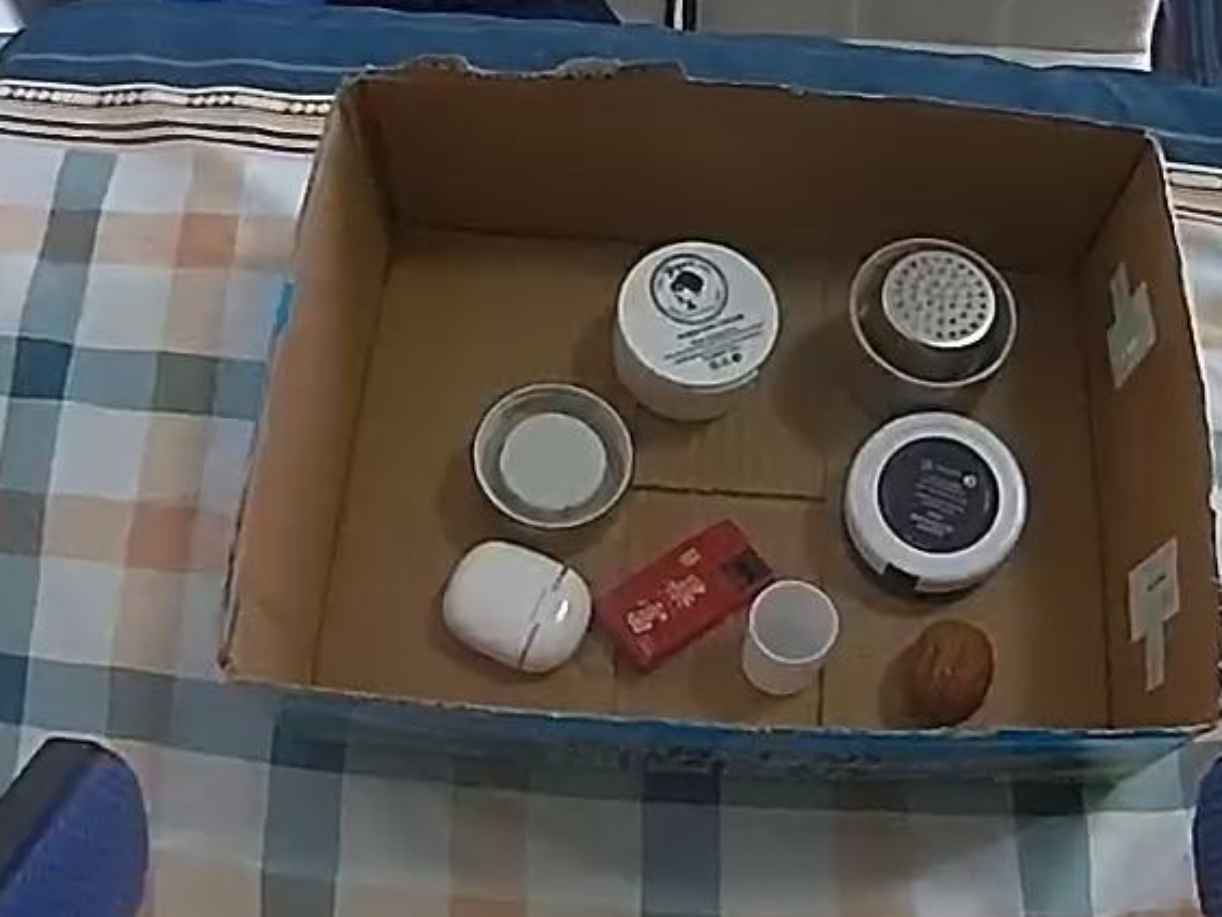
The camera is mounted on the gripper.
Should the camera swing left or right to bring the brown nut at (943, 673) toward the centre of the view? -> right
Drawing a vertical divider line midway between the red packet at (683, 601) and the black-lidded jar at (932, 499), which side of it is the black-lidded jar at (932, 499) on, left or right? -> right
Suppose a robot must pull the black-lidded jar at (932, 499), not push it, so it lines up with the image centre. Which side of the black-lidded jar at (932, 499) should the gripper hold, left or right? -> left
